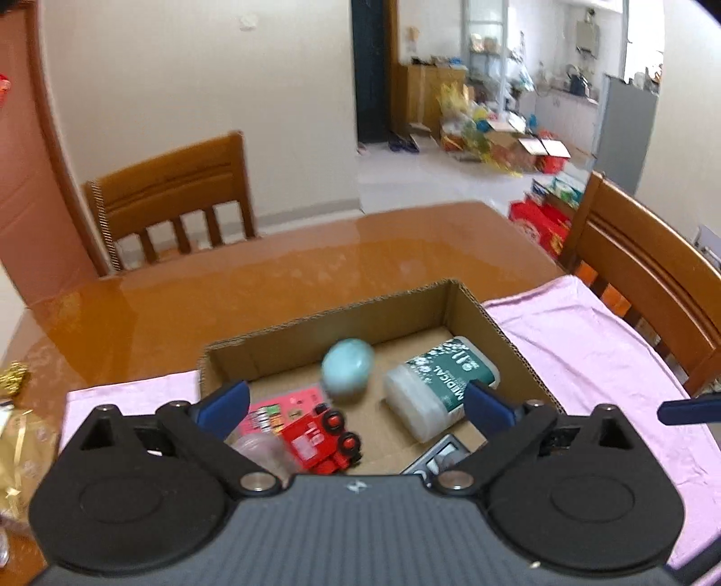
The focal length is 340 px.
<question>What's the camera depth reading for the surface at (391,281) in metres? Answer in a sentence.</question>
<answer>That's 0.436 meters.</answer>
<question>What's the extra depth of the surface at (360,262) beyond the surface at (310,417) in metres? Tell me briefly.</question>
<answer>About 0.230 meters further away.</answer>
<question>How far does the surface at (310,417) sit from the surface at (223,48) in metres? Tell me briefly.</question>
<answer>Roughly 1.872 meters in a straight line.</answer>
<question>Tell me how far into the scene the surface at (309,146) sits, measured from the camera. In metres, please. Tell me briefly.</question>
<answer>Roughly 1.831 meters.</answer>
